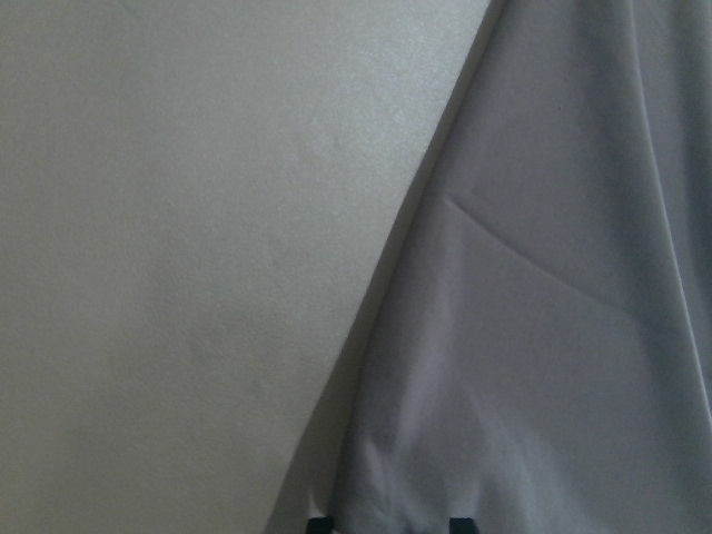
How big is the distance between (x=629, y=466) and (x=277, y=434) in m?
0.175

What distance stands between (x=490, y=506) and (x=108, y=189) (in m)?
0.165

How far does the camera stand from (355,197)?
17.2cm

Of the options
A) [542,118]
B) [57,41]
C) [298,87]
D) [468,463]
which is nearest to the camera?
[57,41]

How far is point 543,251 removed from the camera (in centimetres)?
21.5

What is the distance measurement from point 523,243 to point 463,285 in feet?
0.120

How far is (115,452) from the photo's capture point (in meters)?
0.132

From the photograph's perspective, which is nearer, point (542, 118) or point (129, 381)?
point (129, 381)

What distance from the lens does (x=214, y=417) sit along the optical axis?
14.5 centimetres

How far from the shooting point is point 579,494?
0.218m

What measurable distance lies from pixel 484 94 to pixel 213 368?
144 millimetres

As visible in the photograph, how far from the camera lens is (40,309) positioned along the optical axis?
12.5 cm

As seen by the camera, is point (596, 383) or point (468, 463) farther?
point (596, 383)

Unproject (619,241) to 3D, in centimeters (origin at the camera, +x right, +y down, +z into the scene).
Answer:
(12.2, -1.3, 24.0)

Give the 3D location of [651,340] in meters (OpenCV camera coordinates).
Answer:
(0.142, 0.034, 0.249)

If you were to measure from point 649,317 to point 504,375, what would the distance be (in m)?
0.099

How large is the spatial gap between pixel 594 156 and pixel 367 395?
0.506ft

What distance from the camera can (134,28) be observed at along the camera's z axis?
0.458ft

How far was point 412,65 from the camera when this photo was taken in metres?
0.187

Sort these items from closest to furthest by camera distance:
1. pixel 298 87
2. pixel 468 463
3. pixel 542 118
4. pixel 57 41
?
pixel 57 41
pixel 298 87
pixel 468 463
pixel 542 118

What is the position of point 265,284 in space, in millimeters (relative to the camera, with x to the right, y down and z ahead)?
(-27, 4, 154)

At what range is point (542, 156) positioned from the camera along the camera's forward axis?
0.217 metres

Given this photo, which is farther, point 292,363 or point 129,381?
point 292,363
